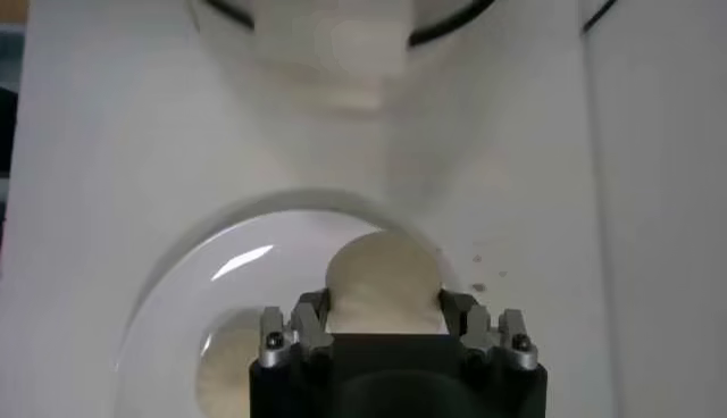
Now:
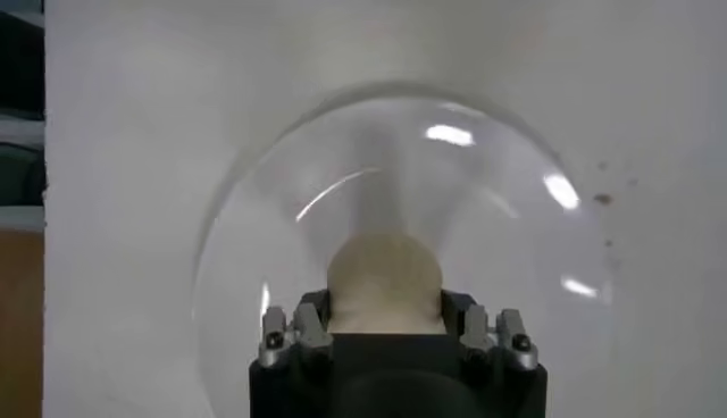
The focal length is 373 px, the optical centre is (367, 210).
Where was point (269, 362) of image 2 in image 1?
on the gripper
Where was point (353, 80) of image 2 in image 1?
[272, 184]
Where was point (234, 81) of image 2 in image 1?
[174, 187]
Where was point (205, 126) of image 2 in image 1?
[147, 224]
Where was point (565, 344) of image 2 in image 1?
hidden
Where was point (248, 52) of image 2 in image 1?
[186, 164]
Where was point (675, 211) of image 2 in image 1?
[544, 286]
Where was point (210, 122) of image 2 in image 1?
[152, 220]
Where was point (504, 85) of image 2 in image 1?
[398, 185]
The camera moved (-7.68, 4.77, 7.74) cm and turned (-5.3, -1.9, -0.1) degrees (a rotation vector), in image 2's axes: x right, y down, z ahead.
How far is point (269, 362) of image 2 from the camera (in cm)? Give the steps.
In image 1: it moves with the camera, so can't triangulate
Depth by eye ≈ 13.9 cm
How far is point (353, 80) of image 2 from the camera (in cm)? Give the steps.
In image 1: (272, 184)
Lens distortion: small
Without the rotation = (272, 184) rotated by (5.3, 1.9, 0.1) degrees = (284, 149)
Shift in x = 284 - 353 = -69 px
Pixels from centre = 284 - 367 = -83 px
Depth = (focal length · move right - pixels from centre · move ahead) / shift = (373 · (-7.68) - (-83) · 7.74) / (-69) = (-2864.64 - (-642.42)) / (-69) = -2222.22 / (-69) = 32.2 cm
